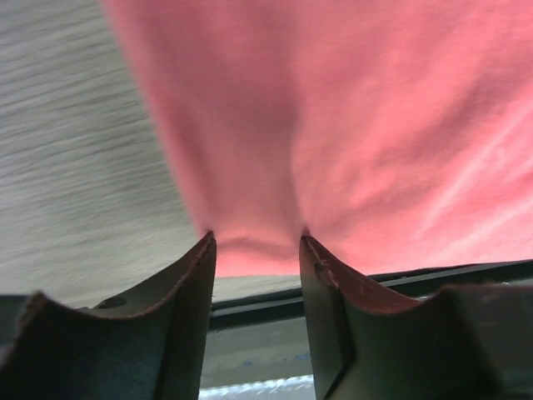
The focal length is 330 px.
<question>What is the remaining forward travel for the fingers to reach the pink cloth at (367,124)?</question>
<answer>Approximately 1.5 cm</answer>
